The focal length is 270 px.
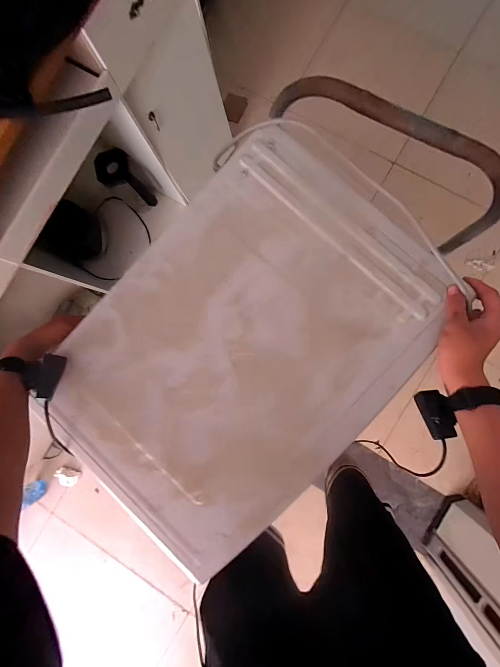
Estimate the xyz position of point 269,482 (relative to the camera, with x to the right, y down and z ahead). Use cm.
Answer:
(3.0, 23.0, 42.4)

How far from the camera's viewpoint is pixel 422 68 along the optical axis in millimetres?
1271

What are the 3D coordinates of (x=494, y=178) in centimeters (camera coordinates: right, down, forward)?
(39.5, -24.9, 44.1)

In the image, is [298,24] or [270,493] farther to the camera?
[298,24]

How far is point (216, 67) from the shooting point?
125.1 cm

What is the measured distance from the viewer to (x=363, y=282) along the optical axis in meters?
0.417

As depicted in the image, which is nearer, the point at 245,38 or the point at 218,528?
the point at 218,528

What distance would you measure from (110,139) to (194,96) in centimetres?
38.7

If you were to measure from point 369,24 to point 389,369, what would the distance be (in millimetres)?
1658

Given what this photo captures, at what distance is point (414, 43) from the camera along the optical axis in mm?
1228

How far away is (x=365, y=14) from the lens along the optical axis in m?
1.186

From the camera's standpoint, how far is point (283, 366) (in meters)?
0.423

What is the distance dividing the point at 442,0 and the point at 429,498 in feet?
6.809

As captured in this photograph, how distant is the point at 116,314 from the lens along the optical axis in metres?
0.436

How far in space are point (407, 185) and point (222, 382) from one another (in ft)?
4.389

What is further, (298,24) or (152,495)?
(298,24)

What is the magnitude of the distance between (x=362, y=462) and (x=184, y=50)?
1.591m

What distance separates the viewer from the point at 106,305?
43.8 cm

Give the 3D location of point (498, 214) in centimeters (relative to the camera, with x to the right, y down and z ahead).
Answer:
(45.8, -21.9, 50.5)

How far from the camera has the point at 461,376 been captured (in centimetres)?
37.8

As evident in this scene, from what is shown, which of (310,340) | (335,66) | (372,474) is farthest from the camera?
(335,66)

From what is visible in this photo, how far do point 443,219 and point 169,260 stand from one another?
126.9 centimetres

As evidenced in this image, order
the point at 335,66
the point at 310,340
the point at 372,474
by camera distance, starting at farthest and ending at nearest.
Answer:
1. the point at 335,66
2. the point at 372,474
3. the point at 310,340
